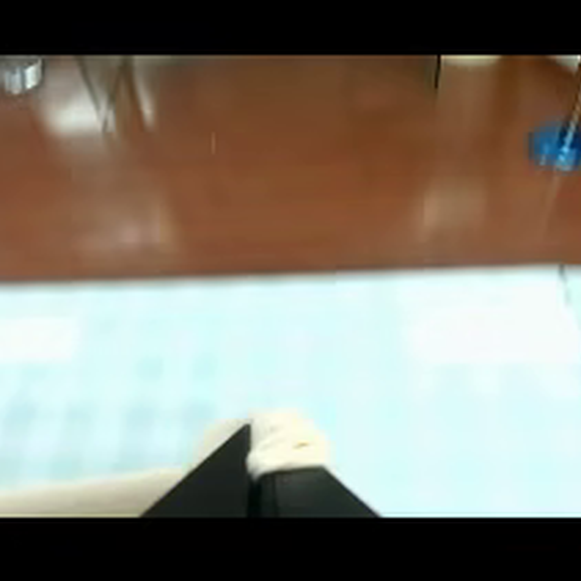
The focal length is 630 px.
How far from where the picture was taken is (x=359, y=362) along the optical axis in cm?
59.5

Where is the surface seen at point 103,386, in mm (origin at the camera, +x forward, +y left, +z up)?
(597, 181, -93)

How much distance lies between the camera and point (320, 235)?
0.713 meters

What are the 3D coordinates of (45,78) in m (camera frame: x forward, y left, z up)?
(0.944, 0.367, 0.318)

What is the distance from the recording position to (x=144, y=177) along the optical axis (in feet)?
2.624

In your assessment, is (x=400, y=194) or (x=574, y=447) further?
(x=400, y=194)

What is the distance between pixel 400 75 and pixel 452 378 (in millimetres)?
485

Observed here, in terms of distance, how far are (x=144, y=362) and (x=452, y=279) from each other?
0.323 m

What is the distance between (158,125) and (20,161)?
0.623 ft

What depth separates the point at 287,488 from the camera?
14.5 centimetres

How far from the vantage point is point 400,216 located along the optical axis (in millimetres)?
722

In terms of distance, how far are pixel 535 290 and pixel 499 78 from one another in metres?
0.367

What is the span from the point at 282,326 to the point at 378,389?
117mm

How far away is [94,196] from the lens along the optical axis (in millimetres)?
782

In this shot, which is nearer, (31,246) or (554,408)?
(554,408)

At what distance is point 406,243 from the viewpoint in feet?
2.279

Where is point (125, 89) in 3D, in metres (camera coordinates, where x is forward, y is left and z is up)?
(0.921, 0.240, 0.292)

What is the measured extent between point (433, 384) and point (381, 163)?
0.316 meters

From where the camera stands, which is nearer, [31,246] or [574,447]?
[574,447]

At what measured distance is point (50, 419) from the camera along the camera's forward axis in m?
0.576

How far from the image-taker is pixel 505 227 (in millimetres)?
698
